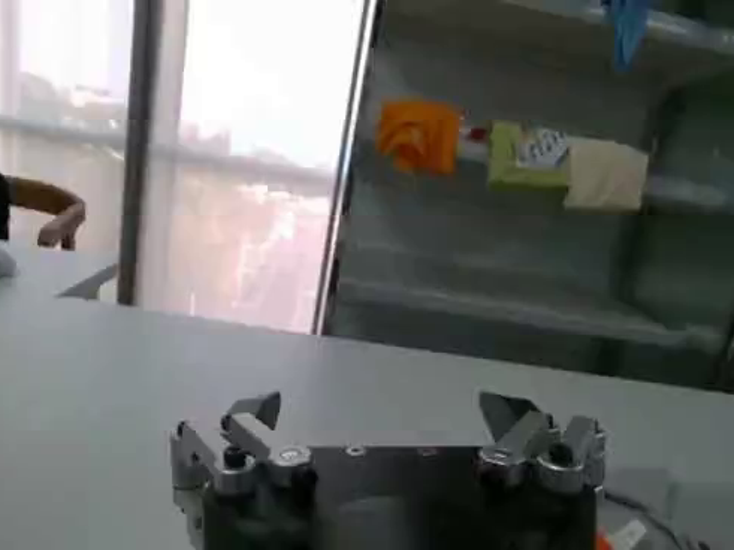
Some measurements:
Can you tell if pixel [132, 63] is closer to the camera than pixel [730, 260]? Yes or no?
No.
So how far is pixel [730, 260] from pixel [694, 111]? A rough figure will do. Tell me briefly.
Approximately 0.5 metres.
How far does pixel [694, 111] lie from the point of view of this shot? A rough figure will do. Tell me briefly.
Estimated at 1.4 metres.
